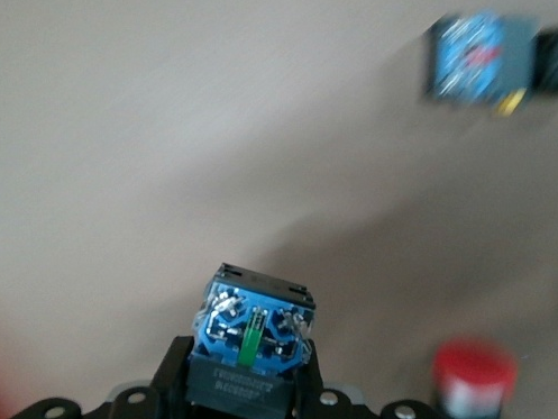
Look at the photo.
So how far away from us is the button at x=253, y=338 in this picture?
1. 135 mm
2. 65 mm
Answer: 1
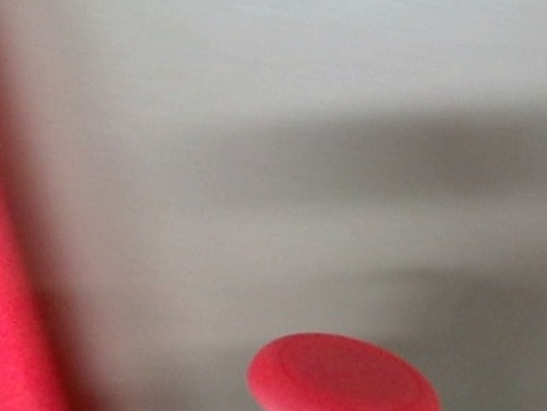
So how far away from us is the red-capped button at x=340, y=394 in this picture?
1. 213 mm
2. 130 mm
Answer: 2
